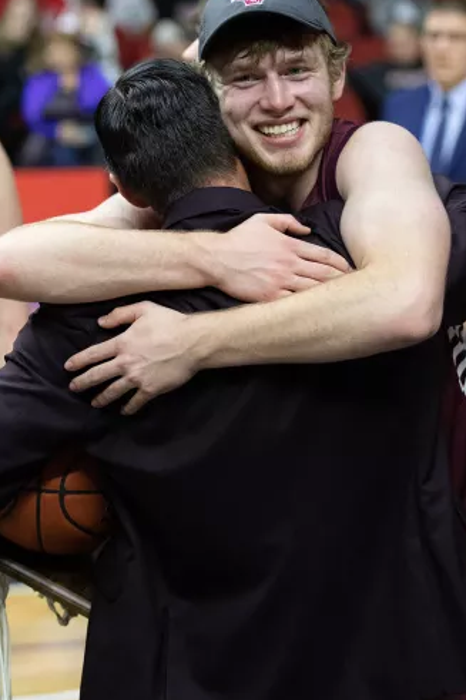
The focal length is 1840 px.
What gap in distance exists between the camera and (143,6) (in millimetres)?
12797

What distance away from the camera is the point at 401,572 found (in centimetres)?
228

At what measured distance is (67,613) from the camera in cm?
260

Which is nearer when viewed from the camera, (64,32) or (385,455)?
(385,455)

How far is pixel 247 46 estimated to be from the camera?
8.13 ft

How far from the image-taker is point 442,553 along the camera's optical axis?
231cm

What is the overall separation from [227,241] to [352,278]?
0.16 meters

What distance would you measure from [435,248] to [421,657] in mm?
506

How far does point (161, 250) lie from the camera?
2.25 metres

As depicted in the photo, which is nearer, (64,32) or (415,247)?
(415,247)

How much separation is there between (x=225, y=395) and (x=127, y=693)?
0.38m

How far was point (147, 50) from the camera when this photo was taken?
11932mm

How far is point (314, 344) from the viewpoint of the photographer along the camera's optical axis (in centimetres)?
220

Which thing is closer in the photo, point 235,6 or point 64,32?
point 235,6

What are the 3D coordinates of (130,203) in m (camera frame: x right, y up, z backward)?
(-0.14, 0.20, -2.49)

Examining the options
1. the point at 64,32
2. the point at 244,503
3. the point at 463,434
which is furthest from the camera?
the point at 64,32

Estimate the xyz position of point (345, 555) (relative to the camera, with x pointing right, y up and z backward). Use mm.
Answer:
(137, -250, -2248)

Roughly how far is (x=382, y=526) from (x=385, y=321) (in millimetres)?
259

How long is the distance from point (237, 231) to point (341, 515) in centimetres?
37

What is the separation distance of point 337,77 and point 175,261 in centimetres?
52

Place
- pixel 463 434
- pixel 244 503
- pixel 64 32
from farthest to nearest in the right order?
pixel 64 32 → pixel 463 434 → pixel 244 503

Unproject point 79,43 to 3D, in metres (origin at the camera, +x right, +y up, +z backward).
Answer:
(-0.90, 1.80, -10.73)

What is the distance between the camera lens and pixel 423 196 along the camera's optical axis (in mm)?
2369
